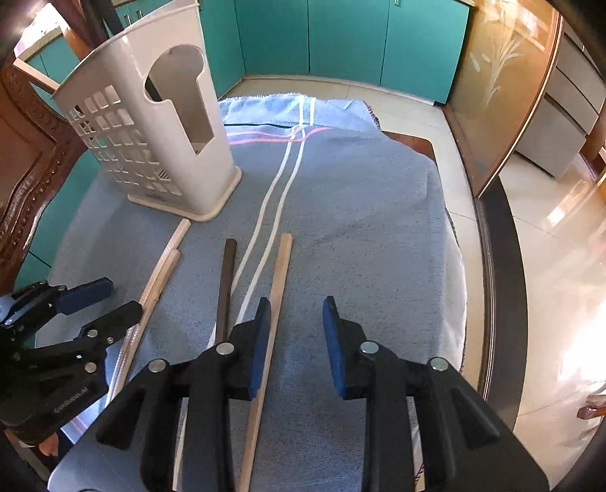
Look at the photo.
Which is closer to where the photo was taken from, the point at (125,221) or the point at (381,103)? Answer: the point at (125,221)
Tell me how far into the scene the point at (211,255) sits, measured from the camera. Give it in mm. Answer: 167 mm
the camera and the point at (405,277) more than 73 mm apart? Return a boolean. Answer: true
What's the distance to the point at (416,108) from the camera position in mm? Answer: 1052 mm
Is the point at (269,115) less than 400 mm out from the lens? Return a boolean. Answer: true
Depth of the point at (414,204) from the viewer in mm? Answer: 156 mm
